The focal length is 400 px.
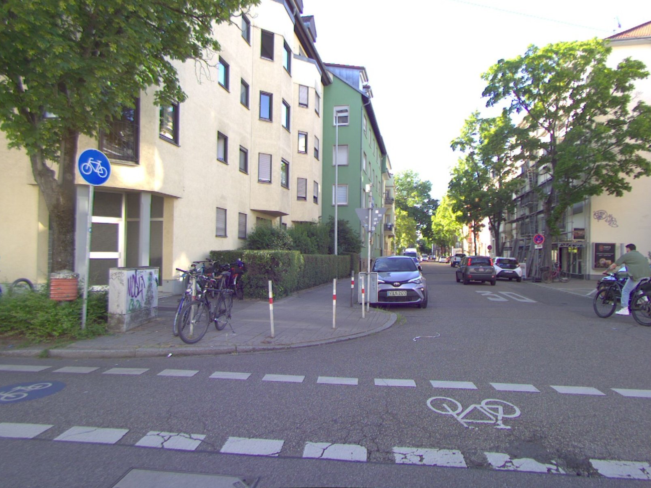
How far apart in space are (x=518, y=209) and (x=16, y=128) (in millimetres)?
43802

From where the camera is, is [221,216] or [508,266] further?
[508,266]

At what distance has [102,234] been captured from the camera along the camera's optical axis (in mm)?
12325

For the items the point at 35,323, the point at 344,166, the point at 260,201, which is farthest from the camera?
the point at 344,166

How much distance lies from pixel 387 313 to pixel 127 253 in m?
8.32

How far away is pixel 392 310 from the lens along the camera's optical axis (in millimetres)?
10714

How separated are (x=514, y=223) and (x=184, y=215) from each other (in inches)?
1556

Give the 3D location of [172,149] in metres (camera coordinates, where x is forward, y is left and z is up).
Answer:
(11.86, 4.53, 2.69)

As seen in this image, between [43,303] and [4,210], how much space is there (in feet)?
18.1

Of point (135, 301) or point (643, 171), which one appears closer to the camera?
point (135, 301)

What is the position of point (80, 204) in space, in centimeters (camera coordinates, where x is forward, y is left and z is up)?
(1016, 620, 96)

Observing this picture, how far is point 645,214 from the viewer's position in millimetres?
24674

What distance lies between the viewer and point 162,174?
11.4m

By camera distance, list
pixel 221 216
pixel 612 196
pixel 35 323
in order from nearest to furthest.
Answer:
pixel 35 323 < pixel 221 216 < pixel 612 196

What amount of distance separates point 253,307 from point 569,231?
2364 centimetres

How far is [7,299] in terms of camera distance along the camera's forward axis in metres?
6.52

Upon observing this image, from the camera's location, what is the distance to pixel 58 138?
694cm

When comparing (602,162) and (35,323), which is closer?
(35,323)

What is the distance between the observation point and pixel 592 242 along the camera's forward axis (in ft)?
82.5

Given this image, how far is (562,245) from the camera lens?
2978 cm

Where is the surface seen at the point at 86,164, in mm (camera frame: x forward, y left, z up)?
(6718, 3997, 1276)

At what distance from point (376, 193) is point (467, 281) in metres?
25.9

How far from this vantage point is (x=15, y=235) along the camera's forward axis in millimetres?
10200
